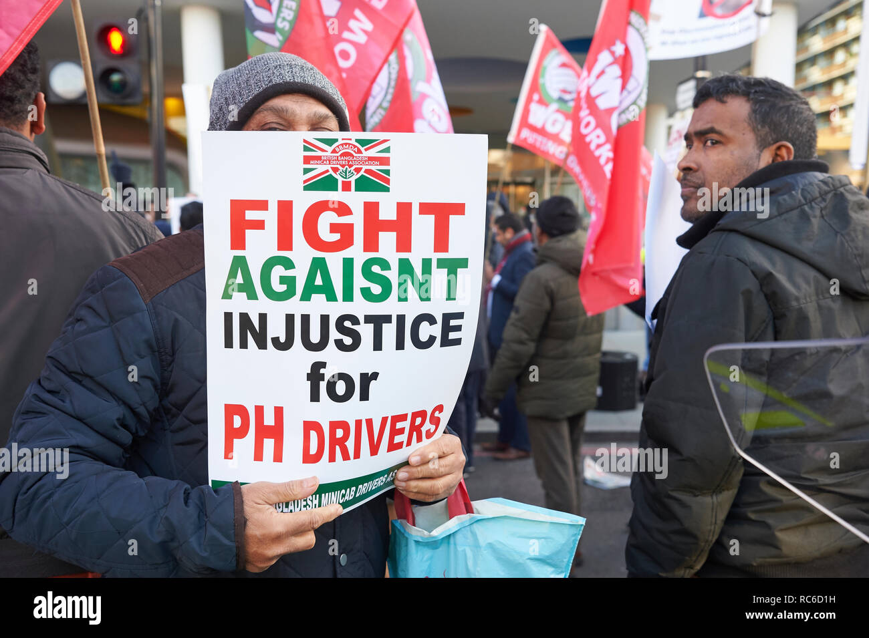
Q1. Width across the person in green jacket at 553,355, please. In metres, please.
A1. I'd put it at 0.45 metres.

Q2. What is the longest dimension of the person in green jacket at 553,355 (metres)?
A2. Maybe 1.62 metres.

